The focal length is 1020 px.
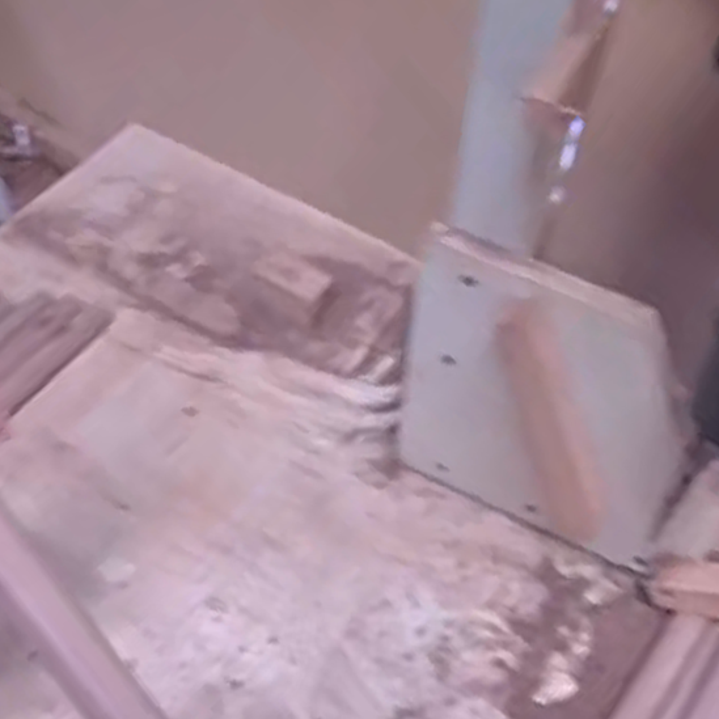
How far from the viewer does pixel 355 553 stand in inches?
25.79

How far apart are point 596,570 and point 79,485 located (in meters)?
0.345

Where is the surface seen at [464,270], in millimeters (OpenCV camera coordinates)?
(55, -47, 538)

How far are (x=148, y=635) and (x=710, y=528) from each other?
1.119 ft

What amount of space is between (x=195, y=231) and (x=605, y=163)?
749 mm

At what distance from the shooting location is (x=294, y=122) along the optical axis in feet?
7.062

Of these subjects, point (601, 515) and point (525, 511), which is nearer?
point (601, 515)

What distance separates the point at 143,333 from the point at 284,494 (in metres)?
0.171

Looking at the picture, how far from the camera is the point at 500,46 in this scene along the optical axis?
0.448 metres

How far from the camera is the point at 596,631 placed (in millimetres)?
628

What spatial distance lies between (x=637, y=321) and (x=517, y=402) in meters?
0.094

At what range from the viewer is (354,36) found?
2.010 metres

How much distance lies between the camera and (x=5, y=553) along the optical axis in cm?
35.2

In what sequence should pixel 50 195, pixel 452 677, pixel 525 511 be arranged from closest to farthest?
1. pixel 452 677
2. pixel 525 511
3. pixel 50 195

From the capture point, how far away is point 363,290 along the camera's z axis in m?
0.811

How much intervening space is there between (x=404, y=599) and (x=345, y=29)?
5.213 ft

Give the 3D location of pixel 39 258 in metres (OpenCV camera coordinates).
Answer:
(-0.250, -0.079, 0.792)

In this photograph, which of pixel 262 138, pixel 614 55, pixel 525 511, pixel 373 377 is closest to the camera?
pixel 525 511

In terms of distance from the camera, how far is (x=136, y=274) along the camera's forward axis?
2.679 feet

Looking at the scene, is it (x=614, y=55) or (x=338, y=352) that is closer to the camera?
(x=338, y=352)

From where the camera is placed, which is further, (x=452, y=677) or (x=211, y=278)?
(x=211, y=278)

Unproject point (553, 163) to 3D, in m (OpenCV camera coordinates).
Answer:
(0.270, -0.273, 1.416)

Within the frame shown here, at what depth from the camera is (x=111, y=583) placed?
0.636 m
